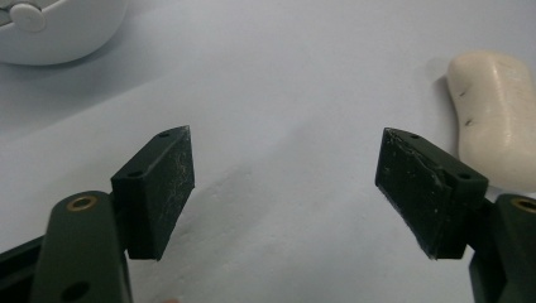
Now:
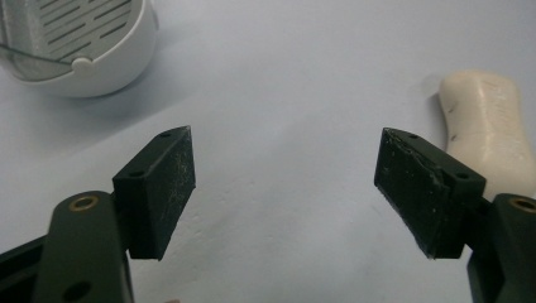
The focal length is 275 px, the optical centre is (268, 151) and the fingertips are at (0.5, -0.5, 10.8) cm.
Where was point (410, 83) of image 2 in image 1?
[415, 66]
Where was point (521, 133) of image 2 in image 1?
out of view
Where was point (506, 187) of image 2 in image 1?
[530, 174]
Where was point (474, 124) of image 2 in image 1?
[491, 107]
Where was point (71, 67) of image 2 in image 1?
[10, 15]
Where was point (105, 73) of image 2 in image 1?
[61, 32]
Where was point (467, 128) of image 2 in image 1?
[483, 112]
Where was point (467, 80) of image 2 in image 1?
[479, 60]
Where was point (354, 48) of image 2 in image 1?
[354, 26]
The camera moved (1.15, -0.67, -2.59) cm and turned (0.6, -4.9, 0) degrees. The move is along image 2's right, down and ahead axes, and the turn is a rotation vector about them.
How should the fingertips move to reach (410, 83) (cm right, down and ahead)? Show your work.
Match in image 1: (415, 66)
Lens distortion: small
Without the rotation = (415, 66) rotated by (-0.6, 4.9, 0) degrees = (446, 65)
Disparity in x = 446 - 410 = 36 px
Pixels from centre = 446 - 268 = 178 px
Depth = (focal length * move right - pixels from centre * move ahead) / disparity = (275 * 1.15 - 178 * (-2.59)) / 36 = (316.25 - (-461.02)) / 36 = 777.27 / 36 = 21.6 cm
Right of the camera = (x - centre x) * depth / focal length = (410 - 268) * 21.6 / 275 = 11.2 cm
Down from the camera = (y - centre y) * depth / focal length = (83 - 151) * 21.6 / 275 = -5.3 cm
Offset = (right, down, depth) - fingertips = (11.2, -5.3, 21.6) - (0.5, -0.5, 10.8) = (10.7, -4.8, 10.8) cm
Between the fingers? no
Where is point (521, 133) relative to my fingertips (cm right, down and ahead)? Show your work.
Match in image 1: out of view, so can't triangulate
Depth ~ 16.5 cm
Right of the camera = (x - centre x) * depth / focal length = (521 - 268) * 16.5 / 275 = 15.2 cm
Down from the camera = (y - centre y) * depth / focal length = (133 - 151) * 16.5 / 275 = -1.1 cm
Offset = (right, down, depth) - fingertips = (15.2, -1.1, 16.5) - (0.5, -0.5, 10.8) = (14.7, -0.6, 5.7) cm
Between the fingers? no
